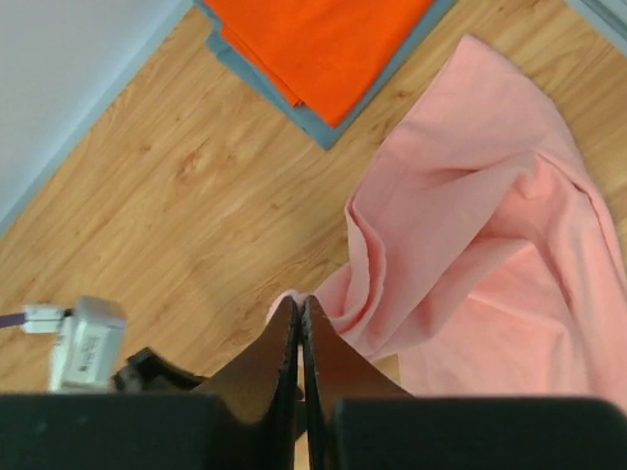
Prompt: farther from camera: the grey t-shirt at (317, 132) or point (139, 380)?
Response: the grey t-shirt at (317, 132)

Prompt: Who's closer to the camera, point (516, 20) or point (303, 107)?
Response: point (516, 20)

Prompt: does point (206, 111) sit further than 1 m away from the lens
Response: no

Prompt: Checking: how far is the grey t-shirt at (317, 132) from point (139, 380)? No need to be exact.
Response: 0.28 m

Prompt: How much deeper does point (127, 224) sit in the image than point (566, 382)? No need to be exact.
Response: 0.23 m

